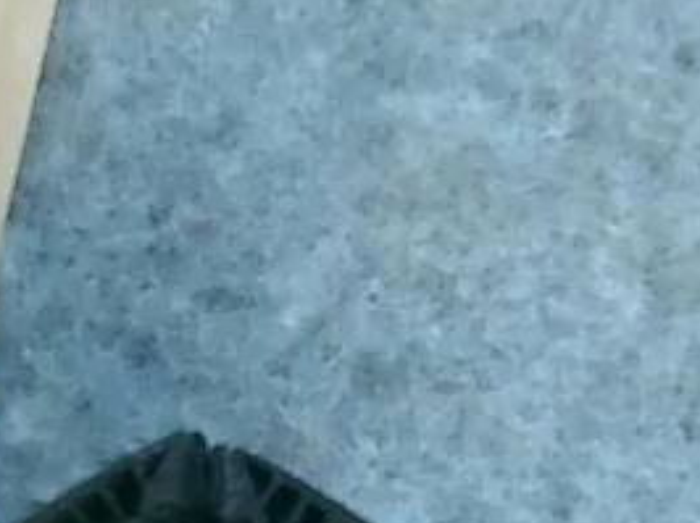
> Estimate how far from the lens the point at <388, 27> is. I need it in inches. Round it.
approx. 6 inches
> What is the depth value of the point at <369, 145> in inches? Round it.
approx. 6 inches
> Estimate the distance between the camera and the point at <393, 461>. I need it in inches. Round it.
approx. 5 inches
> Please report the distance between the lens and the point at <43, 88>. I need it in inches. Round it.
approx. 6 inches
